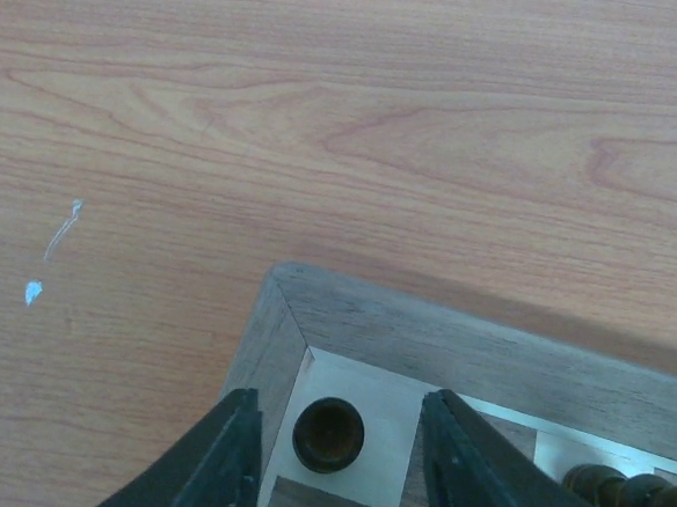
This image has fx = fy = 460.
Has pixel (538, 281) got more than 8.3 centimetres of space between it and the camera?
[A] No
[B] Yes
B
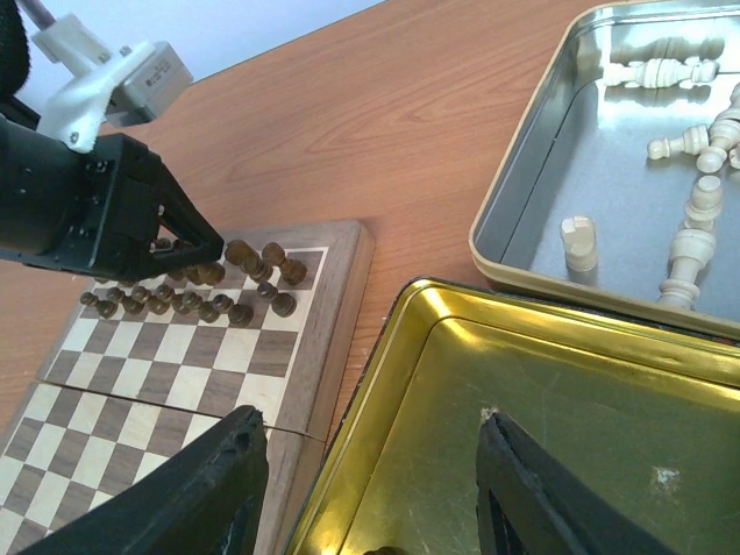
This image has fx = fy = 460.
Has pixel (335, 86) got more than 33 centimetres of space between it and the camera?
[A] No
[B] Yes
B
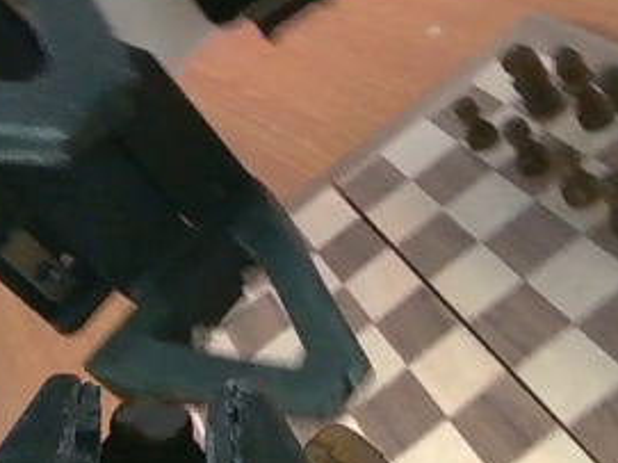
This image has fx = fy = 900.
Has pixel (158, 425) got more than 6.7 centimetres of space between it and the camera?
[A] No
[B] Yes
B
